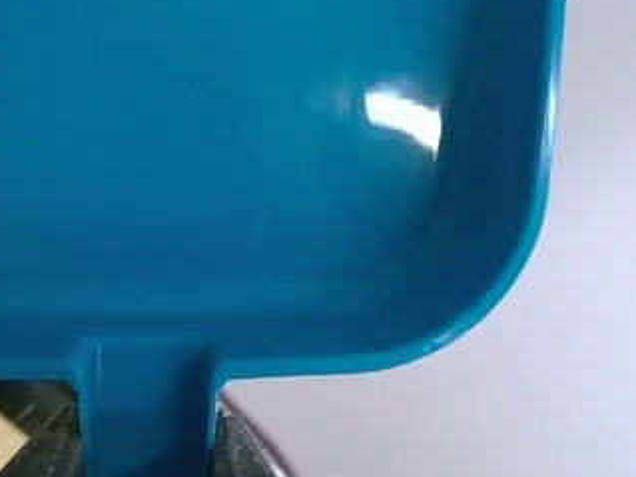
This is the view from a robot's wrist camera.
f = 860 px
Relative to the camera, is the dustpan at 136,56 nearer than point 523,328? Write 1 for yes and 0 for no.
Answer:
1
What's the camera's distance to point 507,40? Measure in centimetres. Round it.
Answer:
About 14 cm.
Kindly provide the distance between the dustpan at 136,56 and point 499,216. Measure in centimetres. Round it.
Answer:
About 6 cm.
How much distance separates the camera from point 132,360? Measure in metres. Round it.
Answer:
About 0.12 m.
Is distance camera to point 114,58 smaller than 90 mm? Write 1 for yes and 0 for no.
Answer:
0
